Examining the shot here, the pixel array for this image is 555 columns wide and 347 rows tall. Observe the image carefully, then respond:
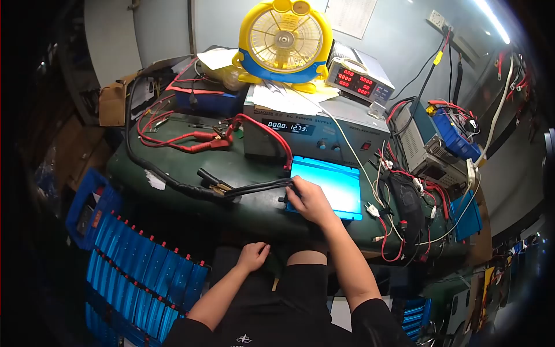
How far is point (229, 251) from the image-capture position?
0.586 metres

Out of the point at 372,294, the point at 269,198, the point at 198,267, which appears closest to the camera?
the point at 372,294

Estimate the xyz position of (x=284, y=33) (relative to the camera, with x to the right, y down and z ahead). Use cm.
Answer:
(-0.4, -34.3, 33.3)

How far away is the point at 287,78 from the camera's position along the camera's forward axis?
43.5 cm

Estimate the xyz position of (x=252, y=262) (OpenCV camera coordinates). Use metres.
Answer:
(-0.101, 0.268, 0.484)

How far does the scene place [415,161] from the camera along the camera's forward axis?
0.662 m

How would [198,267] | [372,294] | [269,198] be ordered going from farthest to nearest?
[198,267]
[269,198]
[372,294]

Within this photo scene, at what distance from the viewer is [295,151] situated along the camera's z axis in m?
0.549

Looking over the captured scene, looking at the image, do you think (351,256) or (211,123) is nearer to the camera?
(351,256)

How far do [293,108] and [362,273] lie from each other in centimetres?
42.3

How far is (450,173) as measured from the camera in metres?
0.612

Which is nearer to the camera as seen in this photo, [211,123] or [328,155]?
[328,155]

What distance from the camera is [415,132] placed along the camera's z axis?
678 millimetres

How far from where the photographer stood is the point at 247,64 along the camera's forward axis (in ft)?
1.346

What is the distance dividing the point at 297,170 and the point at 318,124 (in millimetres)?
156

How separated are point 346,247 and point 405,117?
82.9 cm

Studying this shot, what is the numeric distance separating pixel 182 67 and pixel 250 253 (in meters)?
0.996

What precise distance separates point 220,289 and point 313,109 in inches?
22.70

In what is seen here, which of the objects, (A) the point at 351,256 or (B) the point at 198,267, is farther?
(B) the point at 198,267

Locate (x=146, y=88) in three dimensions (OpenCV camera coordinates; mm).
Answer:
(-740, -455, 640)

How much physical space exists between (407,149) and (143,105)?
140.0cm

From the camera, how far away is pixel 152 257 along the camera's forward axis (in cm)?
55.6

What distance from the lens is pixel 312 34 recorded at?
420 mm
